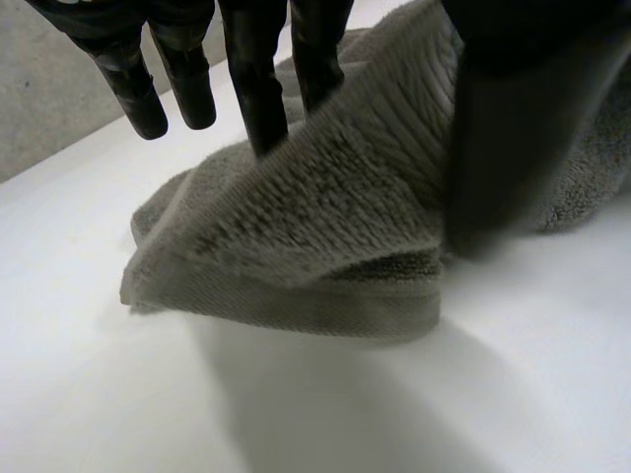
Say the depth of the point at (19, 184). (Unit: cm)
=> 54 cm.
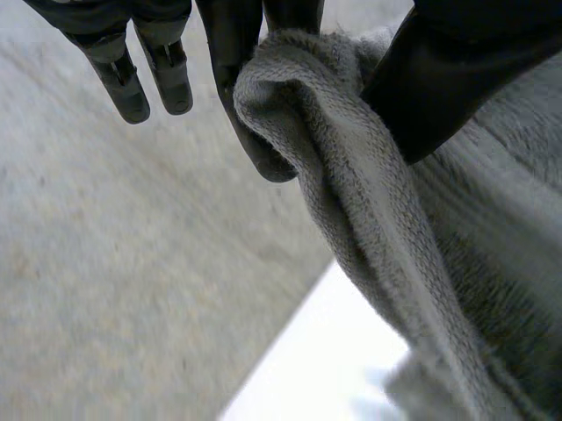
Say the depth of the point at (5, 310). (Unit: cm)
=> 53 cm.
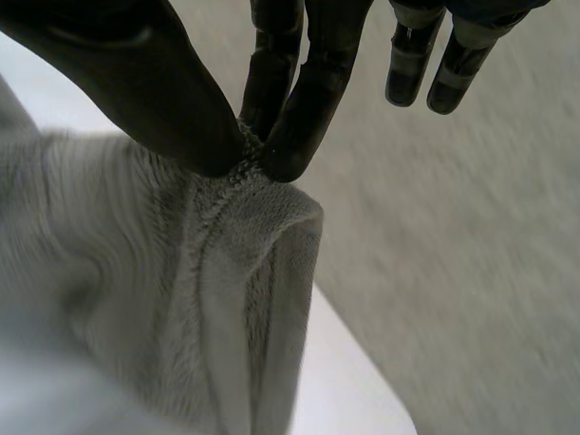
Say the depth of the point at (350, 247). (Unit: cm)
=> 62 cm.
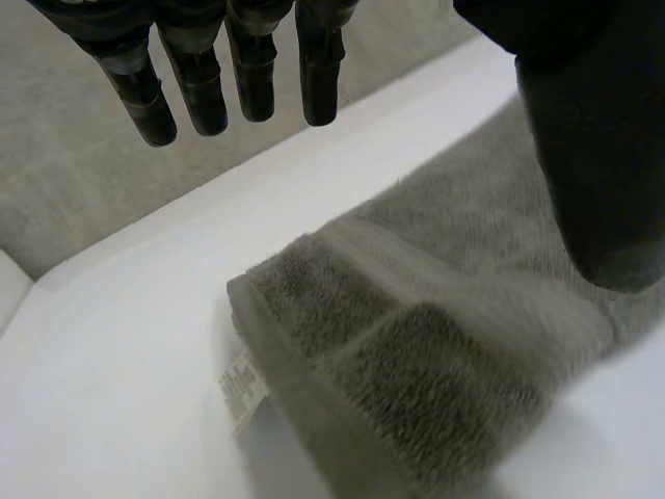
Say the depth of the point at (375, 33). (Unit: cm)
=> 66 cm.
